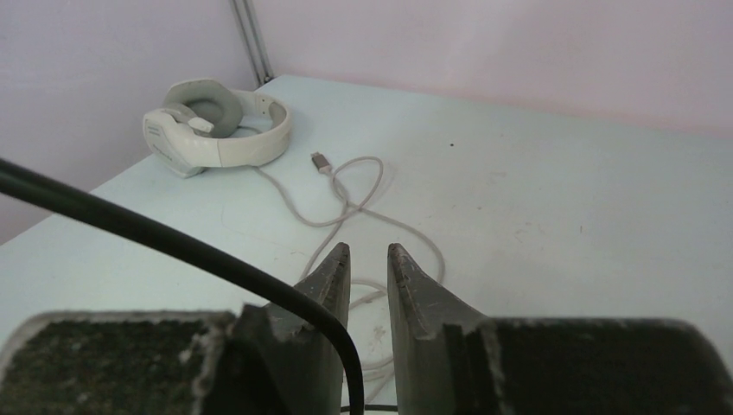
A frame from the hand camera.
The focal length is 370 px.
camera range to the white headphones @ (189, 127) = 49.1 cm
lateral correction for the white headphones @ (189, 127) = left
